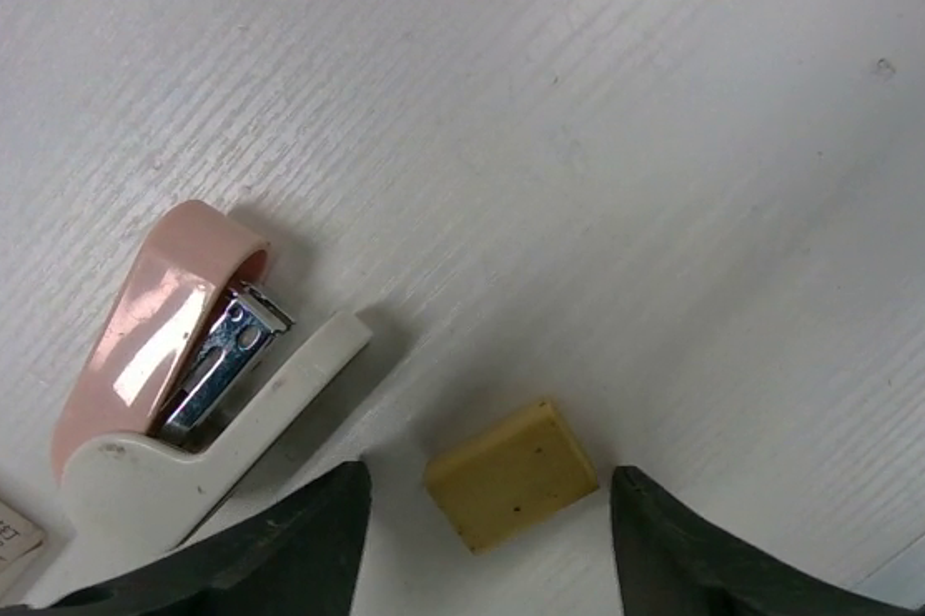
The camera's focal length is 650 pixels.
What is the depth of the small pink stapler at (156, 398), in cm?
12.2
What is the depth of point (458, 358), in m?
0.142
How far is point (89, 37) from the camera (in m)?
0.122
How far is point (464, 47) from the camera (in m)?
0.124
